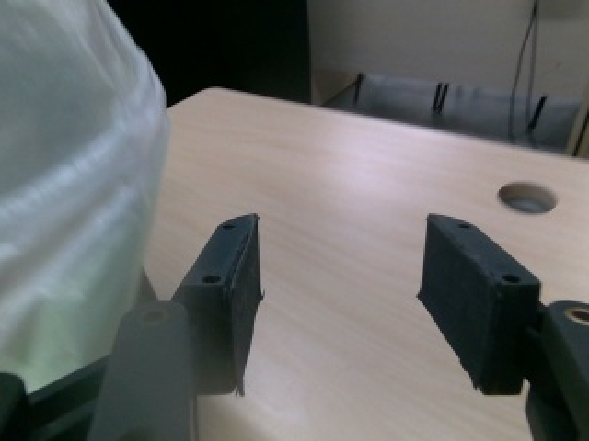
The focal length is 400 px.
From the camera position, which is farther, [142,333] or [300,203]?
[300,203]

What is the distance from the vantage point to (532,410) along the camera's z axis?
66 millimetres

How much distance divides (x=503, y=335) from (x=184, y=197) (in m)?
0.431

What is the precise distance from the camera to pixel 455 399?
0.241 m

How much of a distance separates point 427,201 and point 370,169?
0.082m

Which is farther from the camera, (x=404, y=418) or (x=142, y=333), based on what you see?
(x=404, y=418)

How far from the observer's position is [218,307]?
7.4 cm

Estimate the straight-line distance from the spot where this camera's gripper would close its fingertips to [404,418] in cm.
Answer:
17.8

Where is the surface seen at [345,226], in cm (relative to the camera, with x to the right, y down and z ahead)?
(4.8, 0.6, 38.0)

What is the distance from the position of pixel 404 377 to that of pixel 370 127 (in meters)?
0.347

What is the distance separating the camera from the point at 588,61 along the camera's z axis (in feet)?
4.122

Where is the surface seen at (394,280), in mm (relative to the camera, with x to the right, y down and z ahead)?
(81, 48, 320)

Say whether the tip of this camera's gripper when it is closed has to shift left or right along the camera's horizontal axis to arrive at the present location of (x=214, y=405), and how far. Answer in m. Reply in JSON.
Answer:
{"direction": "left", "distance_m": 0.065}

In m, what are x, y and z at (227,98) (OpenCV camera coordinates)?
(-0.113, -0.208, 0.681)

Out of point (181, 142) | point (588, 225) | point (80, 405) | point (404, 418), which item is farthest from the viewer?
point (181, 142)

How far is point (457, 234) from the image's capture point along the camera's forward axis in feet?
0.281

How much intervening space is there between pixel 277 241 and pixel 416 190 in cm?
15.2

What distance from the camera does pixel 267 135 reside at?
55.0cm

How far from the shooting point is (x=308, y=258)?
1.164ft

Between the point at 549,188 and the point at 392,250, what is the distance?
0.560 ft

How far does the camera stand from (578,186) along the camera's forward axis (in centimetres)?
36.9

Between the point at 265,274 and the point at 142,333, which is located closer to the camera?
the point at 142,333

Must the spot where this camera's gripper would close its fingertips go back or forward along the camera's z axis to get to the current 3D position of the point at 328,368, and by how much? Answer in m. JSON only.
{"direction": "forward", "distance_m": 0.160}

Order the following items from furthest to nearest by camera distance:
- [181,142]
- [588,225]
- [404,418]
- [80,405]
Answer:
[181,142] → [588,225] → [404,418] → [80,405]

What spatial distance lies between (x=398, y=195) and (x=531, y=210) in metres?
0.120

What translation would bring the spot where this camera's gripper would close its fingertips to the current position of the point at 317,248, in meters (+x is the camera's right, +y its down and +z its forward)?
(0.009, 0.019, 0.251)

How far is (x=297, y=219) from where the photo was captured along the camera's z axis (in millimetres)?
400
